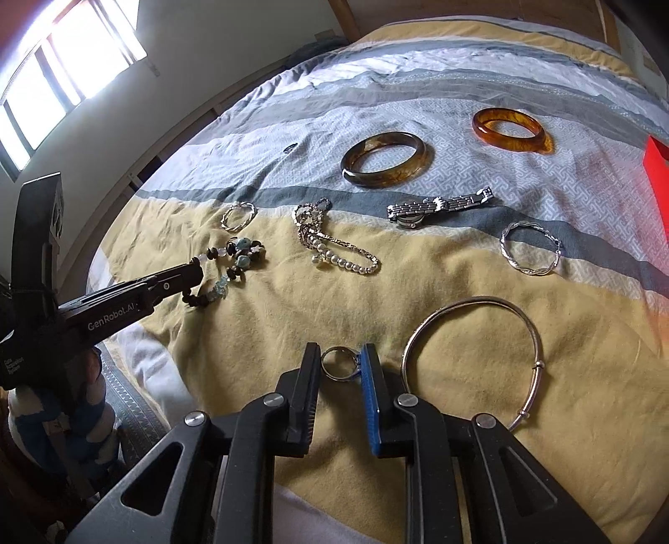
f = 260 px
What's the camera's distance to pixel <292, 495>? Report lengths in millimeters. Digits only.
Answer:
89
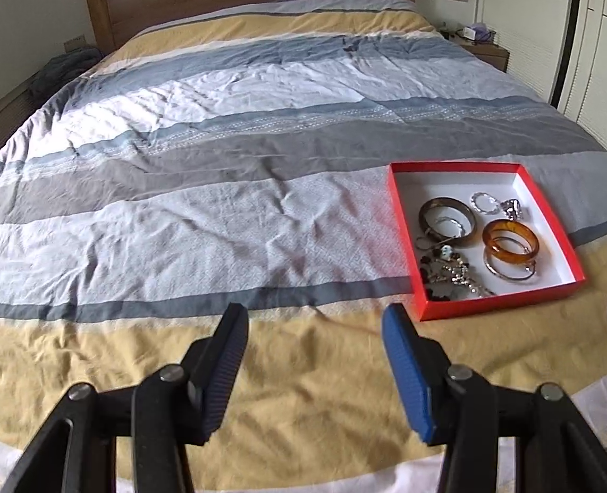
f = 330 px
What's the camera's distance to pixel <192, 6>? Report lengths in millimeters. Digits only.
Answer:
1312
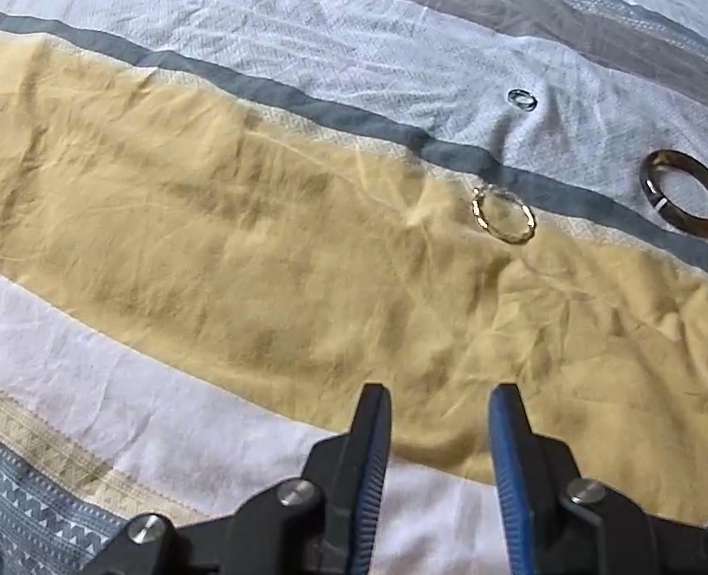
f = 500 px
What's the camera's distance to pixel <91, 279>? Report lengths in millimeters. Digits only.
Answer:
229
